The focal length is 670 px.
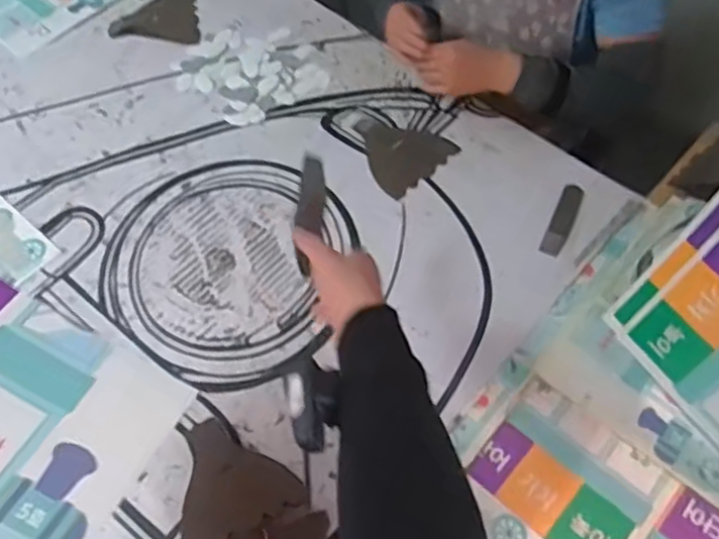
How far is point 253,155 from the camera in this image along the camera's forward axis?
1112mm

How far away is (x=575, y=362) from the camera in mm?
910

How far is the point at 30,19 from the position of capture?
4.262 feet

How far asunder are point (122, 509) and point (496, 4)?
3.227 ft

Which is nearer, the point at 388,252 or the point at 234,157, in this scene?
the point at 388,252

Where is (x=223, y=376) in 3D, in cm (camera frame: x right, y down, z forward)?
(-18.6, 14.7, 90.9)

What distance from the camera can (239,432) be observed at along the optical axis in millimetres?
855

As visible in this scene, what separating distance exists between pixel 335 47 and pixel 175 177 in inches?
16.19

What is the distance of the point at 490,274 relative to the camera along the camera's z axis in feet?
3.235

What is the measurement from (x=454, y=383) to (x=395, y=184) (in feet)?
1.146

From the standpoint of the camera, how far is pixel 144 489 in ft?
2.692

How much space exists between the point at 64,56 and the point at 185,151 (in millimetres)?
358

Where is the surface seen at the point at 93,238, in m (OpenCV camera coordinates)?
(-0.409, -0.047, 1.021)

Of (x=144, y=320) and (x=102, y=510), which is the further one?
(x=144, y=320)

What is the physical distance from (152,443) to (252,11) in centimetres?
86.3

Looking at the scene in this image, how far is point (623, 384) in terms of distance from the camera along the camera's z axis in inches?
35.49

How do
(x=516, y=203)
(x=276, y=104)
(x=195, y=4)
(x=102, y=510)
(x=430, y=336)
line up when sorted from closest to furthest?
(x=102, y=510), (x=430, y=336), (x=516, y=203), (x=276, y=104), (x=195, y=4)

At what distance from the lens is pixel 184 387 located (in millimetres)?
884

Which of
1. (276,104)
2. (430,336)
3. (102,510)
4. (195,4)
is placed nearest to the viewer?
(102,510)

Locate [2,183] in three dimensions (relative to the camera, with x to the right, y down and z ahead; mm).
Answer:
(-580, -140, 1081)

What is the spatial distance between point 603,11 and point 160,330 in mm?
862

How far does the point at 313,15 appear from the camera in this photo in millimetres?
1315

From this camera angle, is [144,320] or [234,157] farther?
[234,157]
